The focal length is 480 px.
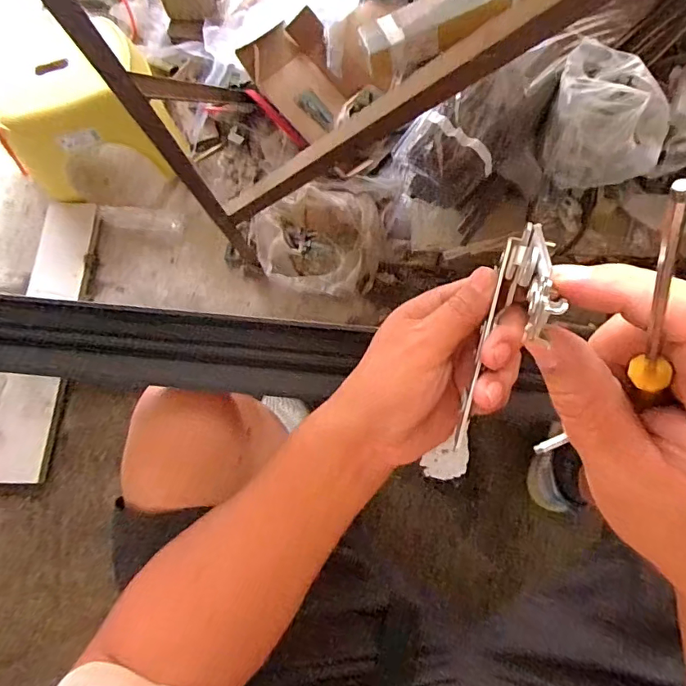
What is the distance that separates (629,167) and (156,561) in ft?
2.372

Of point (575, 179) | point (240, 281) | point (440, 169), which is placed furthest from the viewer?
point (240, 281)

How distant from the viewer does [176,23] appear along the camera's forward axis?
1.031 metres

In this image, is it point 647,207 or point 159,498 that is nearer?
point 159,498

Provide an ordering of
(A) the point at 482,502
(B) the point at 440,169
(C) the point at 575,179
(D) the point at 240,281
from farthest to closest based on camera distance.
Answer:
(D) the point at 240,281, (A) the point at 482,502, (C) the point at 575,179, (B) the point at 440,169

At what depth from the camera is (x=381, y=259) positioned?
937 mm

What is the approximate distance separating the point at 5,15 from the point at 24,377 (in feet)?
2.039

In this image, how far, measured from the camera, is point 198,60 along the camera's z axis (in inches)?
38.86

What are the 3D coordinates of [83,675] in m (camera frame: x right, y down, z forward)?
(-0.161, 0.205, 0.361)

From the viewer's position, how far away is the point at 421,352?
28.6cm

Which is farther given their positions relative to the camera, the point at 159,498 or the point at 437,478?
the point at 437,478

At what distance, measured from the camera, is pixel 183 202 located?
99.5cm

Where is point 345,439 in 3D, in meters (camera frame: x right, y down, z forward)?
(0.005, 0.057, 0.318)

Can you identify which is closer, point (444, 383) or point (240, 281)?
point (444, 383)

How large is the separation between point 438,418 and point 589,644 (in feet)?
0.982

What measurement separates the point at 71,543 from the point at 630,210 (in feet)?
3.662

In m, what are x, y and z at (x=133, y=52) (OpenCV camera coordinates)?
(-0.402, -0.570, 0.895)

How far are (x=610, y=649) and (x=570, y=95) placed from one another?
2.161ft

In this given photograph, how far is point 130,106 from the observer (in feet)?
1.654

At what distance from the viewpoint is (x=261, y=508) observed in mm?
356

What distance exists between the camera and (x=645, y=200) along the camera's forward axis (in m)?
0.704

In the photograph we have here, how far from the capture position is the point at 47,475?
0.977m

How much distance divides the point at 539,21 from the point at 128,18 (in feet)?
3.480
